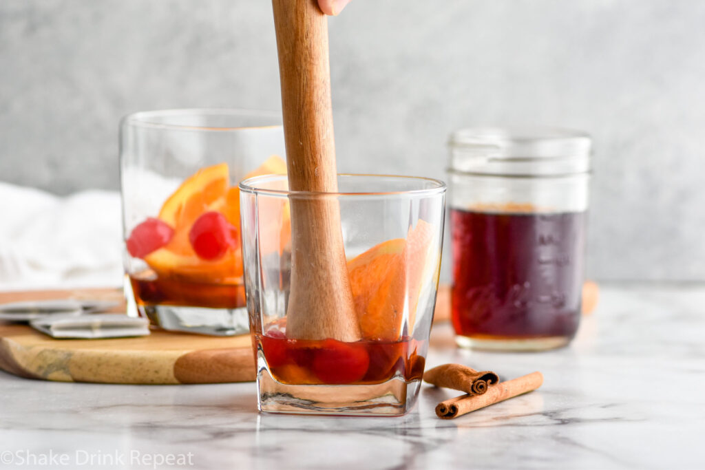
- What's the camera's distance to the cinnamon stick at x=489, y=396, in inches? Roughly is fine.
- ~22 in
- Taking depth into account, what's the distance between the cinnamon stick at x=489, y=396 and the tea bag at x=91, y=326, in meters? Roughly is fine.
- ~0.20 m
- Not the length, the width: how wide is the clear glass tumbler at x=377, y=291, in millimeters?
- ~78 mm
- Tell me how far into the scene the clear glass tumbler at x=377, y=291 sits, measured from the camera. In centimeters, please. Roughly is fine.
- ~53 cm
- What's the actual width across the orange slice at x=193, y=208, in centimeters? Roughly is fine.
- ~8 cm
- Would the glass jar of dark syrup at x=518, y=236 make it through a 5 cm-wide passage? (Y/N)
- N
